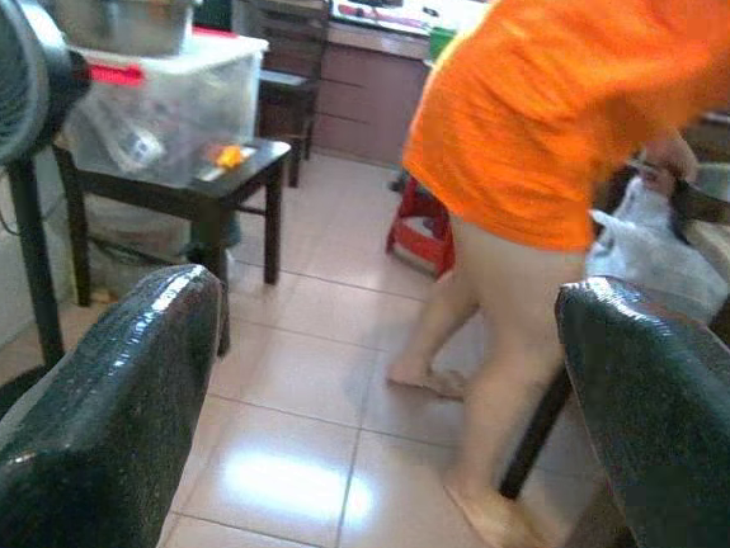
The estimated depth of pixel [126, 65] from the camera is 0.870 m.
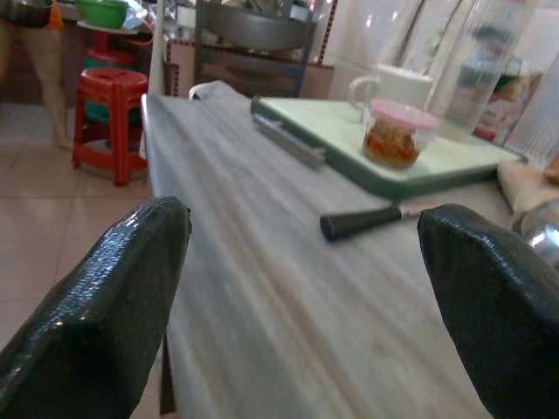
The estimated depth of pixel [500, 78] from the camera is 0.580 m.
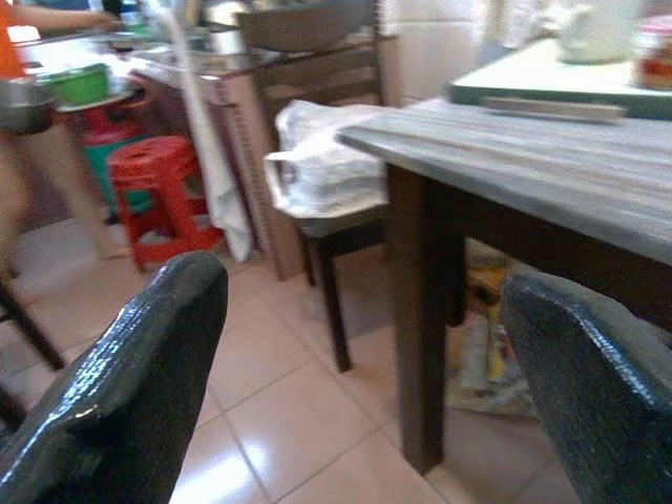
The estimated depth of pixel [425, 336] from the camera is 0.605 m.
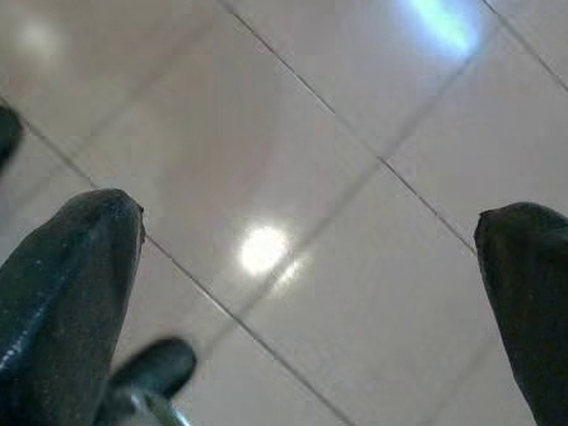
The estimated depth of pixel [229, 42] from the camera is 0.664 m.
